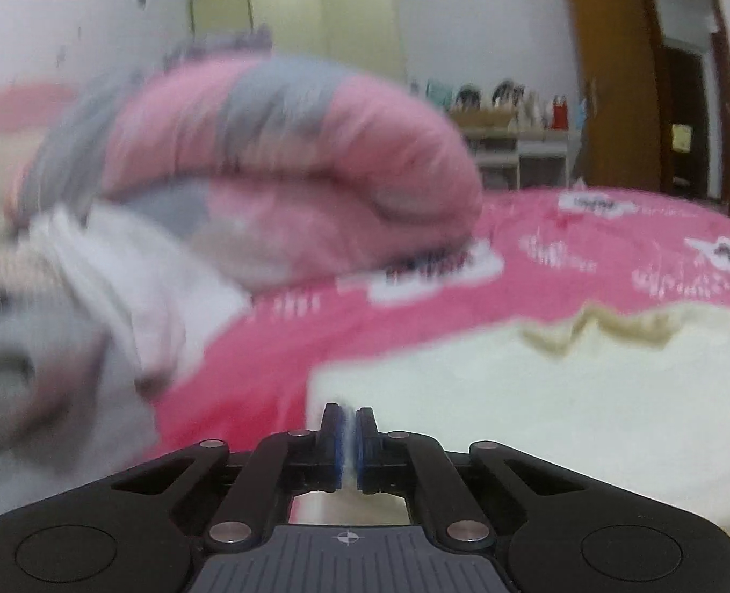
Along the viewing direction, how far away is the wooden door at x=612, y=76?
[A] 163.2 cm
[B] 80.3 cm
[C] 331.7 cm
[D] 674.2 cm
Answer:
[A]
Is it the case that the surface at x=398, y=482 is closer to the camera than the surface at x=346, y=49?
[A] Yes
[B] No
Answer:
[A]
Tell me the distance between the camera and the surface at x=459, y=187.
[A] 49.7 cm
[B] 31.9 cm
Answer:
[A]
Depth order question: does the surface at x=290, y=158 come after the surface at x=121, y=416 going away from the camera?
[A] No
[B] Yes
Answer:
[B]
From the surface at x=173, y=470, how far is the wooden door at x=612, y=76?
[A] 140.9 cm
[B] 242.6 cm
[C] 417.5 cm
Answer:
[B]
